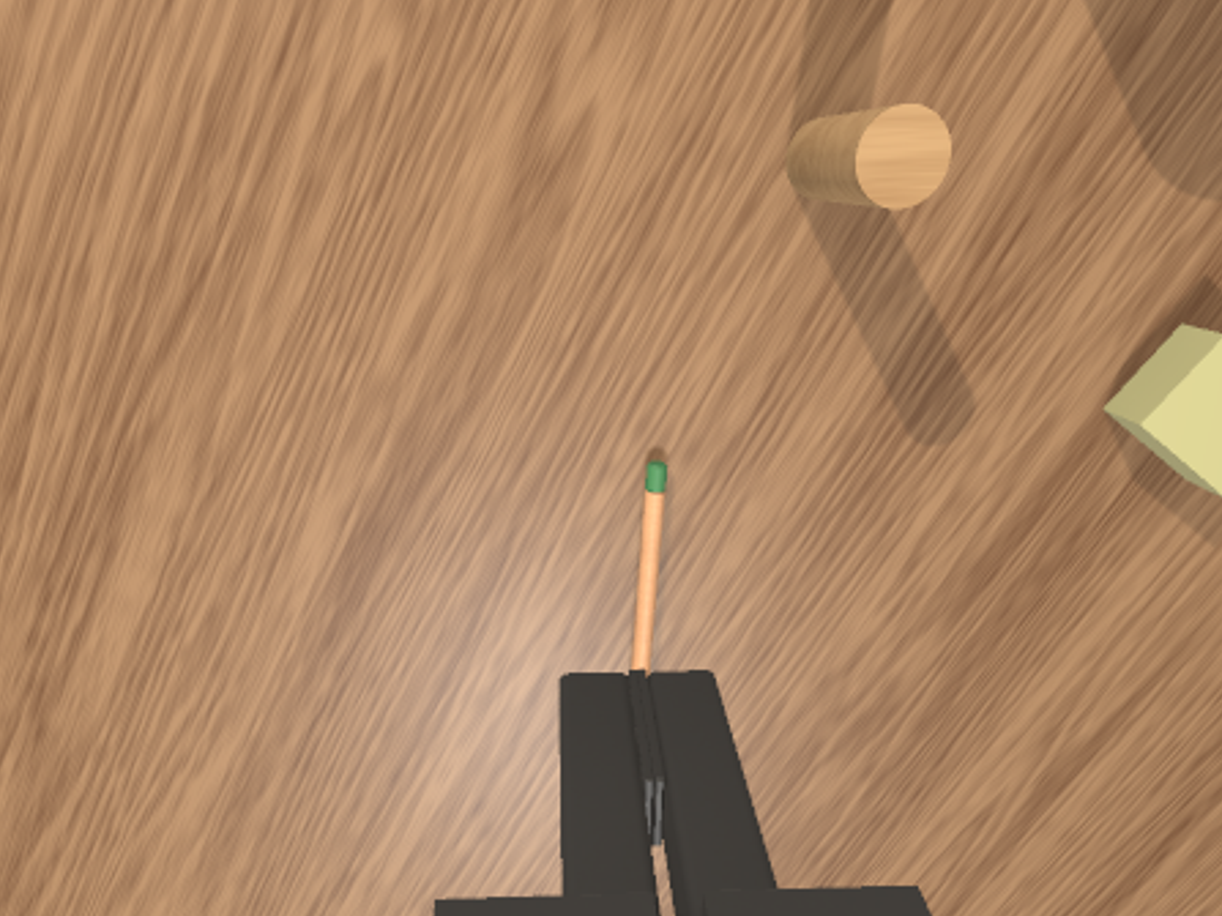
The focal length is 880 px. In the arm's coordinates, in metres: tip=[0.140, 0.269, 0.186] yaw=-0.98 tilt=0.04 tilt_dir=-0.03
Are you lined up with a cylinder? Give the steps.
Cylinder: at (870, 157)
Where the gripper would land: (566, 358)
Offset right in the picture ≈ 0.081 m
Offset up in the picture ≈ 0.067 m
Picture right, in the arm's axes = (cos(yaw), sin(yaw)) = (cos(-0.98), sin(-0.98)) = (0.557, -0.830)
Picture up, in the arm's axes = (-sin(yaw), cos(yaw)) = (0.830, 0.557)
Move = offset right * picture right + offset up * picture up = 0.081 * (0.557, -0.830) + 0.067 * (0.830, 0.557) = (0.101, -0.030) m
Target = tip + move = (0.140, 0.269) + (0.101, -0.030) = (0.241, 0.239) m
Distance to move = sqrt(0.101^2 + (-0.030)^2) = 0.105 m
Lined up (within 0.02 m)? 0.105 >= 0.02, so no
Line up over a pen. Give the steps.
Pen: at (649, 564)
Where the gripper would land: (566, 358)
Offset right in the picture ≈ 0.032 m
Offset up in the picture ≈ -0.082 m
Picture right, in the arm's axes = (cos(yaw), sin(yaw)) = (cos(-0.98), sin(-0.98)) = (0.557, -0.830)
Picture up, in the arm's axes = (-sin(yaw), cos(yaw)) = (0.830, 0.557)
Move = offset right * picture right + offset up * picture up = 0.032 * (0.557, -0.830) + (-0.082) * (0.830, 0.557) = (-0.050, -0.072) m
Target = tip + move = (0.140, 0.269) + (-0.050, -0.072) = (0.090, 0.197) m
Distance to move = sqrt((-0.050)^2 + (-0.072)^2) = 0.088 m
Lined up to begin with (within 0.02 m)? 0.088 >= 0.02, so no
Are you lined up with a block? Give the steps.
Block: at (1206, 411)
Where the gripper would land: (566, 358)
Offset right in the picture ≈ 0.236 m
Offset up in the picture ≈ -0.018 m
Picture right, in the arm's axes = (cos(yaw), sin(yaw)) = (cos(-0.98), sin(-0.98)) = (0.557, -0.830)
Picture up, in the arm's axes = (-sin(yaw), cos(yaw)) = (0.830, 0.557)
Move = offset right * picture right + offset up * picture up = 0.236 * (0.557, -0.830) + (-0.018) * (0.830, 0.557) = (0.117, -0.206) m
Target = tip + move = (0.140, 0.269) + (0.117, -0.206) = (0.257, 0.063) m
Distance to move = sqrt(0.117^2 + (-0.206)^2) = 0.237 m
Lined up (within 0.02 m)? 0.237 >= 0.02, so no
